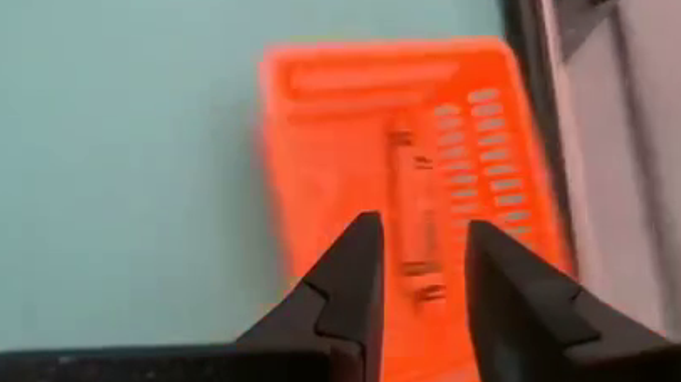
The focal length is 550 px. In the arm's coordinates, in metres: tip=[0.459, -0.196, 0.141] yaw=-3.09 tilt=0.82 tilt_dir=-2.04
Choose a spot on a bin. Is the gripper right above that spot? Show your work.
Bin: at (339, 133)
Where the gripper would land: (253, 289)
Gap right in the picture: about 0.033 m
Gap up in the picture: about 0.070 m
Picture right, in the arm's axes = (cos(yaw), sin(yaw)) = (cos(-3.09), sin(-3.09)) = (-0.999, -0.052)
Picture up, in the arm's axes = (-sin(yaw), cos(yaw)) = (0.052, -0.999)
Move = gap right * picture right + gap up * picture up = 0.033 * (-0.999, -0.052) + 0.070 * (0.052, -0.999) = (-0.029, -0.072) m
New position = tip + move = (0.459, -0.196) + (-0.029, -0.072) = (0.430, -0.268) m
Length of the move = sqrt((-0.029)^2 + (-0.072)^2) = 0.078 m
Lined up (within 0.02 m)? 0.078 >= 0.02, so no
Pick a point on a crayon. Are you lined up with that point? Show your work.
Crayon: at (413, 206)
Where the gripper would land: (253, 289)
Gap right in the picture: about 0.071 m
Gap up in the picture: about 0.041 m
Picture right, in the arm's axes = (cos(yaw), sin(yaw)) = (cos(-3.09), sin(-3.09)) = (-0.999, -0.052)
Picture up, in the arm's axes = (-sin(yaw), cos(yaw)) = (0.052, -0.999)
Move = gap right * picture right + gap up * picture up = 0.071 * (-0.999, -0.052) + 0.041 * (0.052, -0.999) = (-0.069, -0.045) m
New position = tip + move = (0.459, -0.196) + (-0.069, -0.045) = (0.390, -0.241) m
Length of the move = sqrt((-0.069)^2 + (-0.045)^2) = 0.082 m
Lined up (within 0.02 m)? 0.082 >= 0.02, so no
